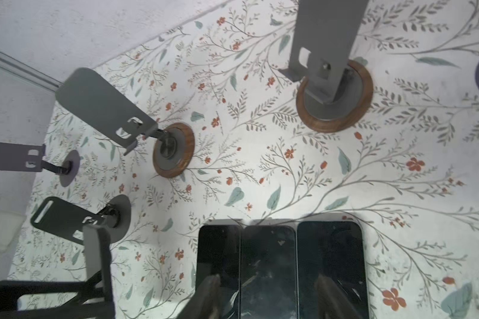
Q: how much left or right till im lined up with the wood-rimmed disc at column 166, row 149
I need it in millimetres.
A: The lateral move that lines the hand up with the wood-rimmed disc at column 166, row 149 is 170 mm left.
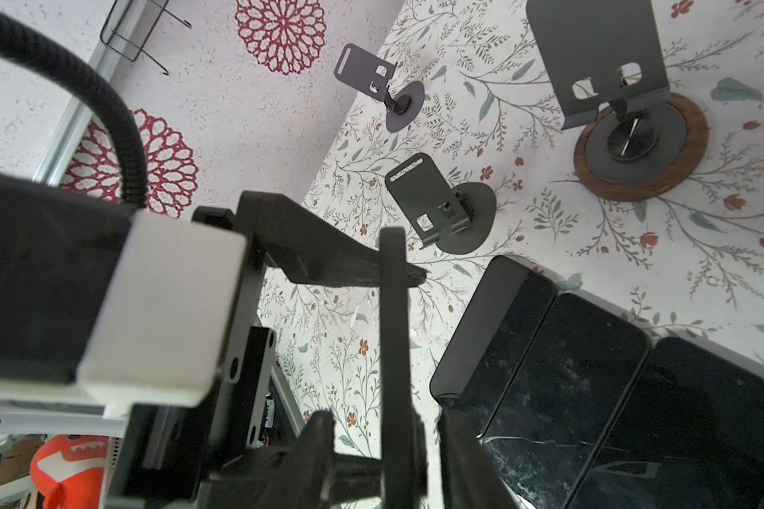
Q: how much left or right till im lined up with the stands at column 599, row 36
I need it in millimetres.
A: The lateral move that lines the hand up with the stands at column 599, row 36 is 145 mm right.
